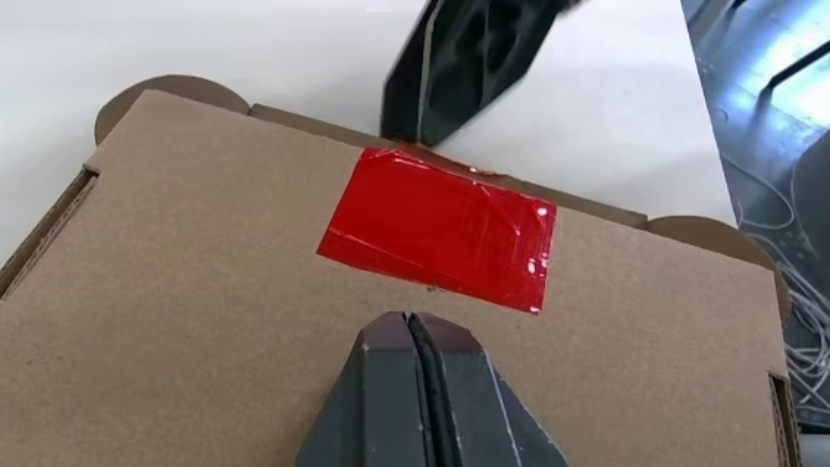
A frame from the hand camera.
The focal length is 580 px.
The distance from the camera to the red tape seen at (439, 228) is 120 millimetres.
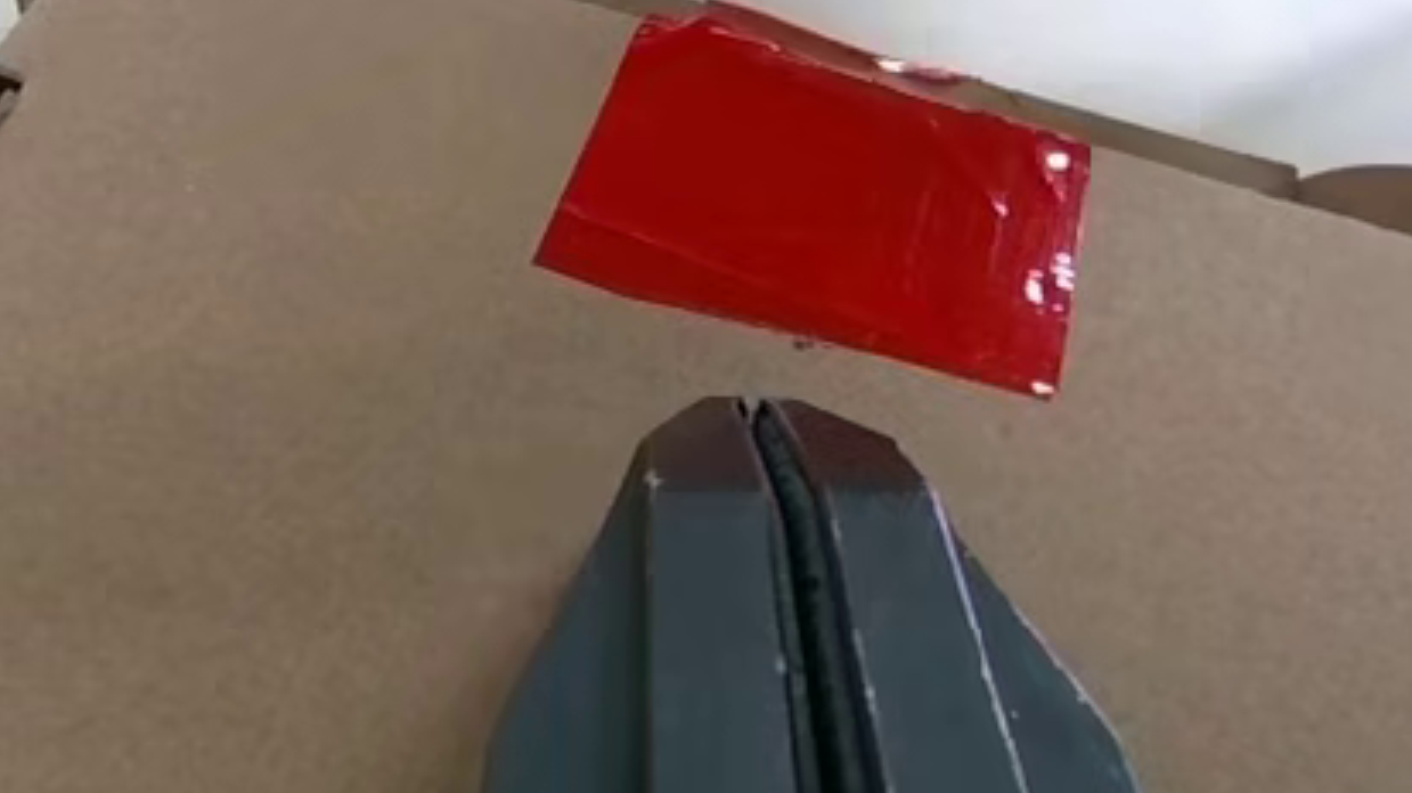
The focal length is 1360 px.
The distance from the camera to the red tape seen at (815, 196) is 121 millimetres.
